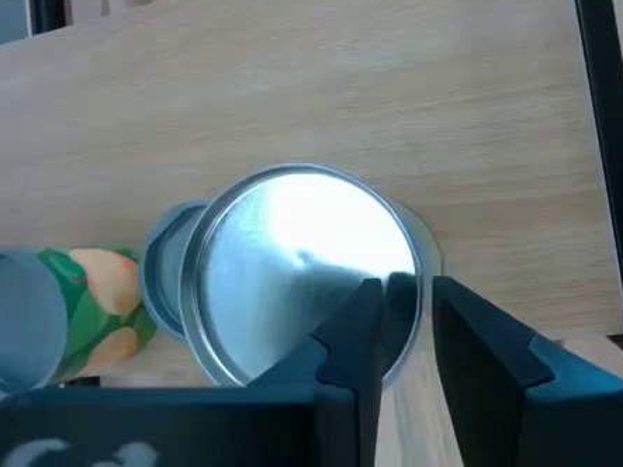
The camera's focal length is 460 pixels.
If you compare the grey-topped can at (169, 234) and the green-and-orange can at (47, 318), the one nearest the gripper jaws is the grey-topped can.
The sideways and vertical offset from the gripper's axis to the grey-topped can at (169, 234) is 3.9 inches left and 0.9 inches down.
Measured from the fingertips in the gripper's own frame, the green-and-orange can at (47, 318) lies 5.7 inches left, 2.0 inches down and 2.7 inches forward.
